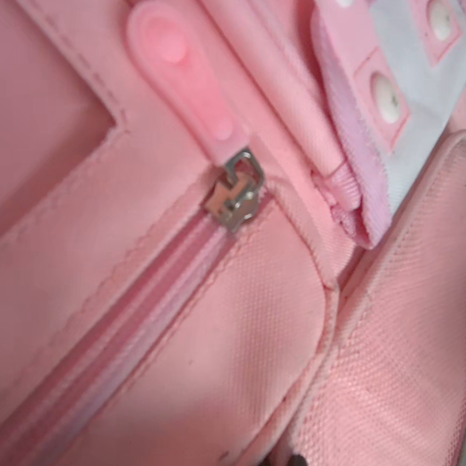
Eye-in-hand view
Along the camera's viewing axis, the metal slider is 8.0 cm out.
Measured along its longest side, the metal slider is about 1.6 cm.
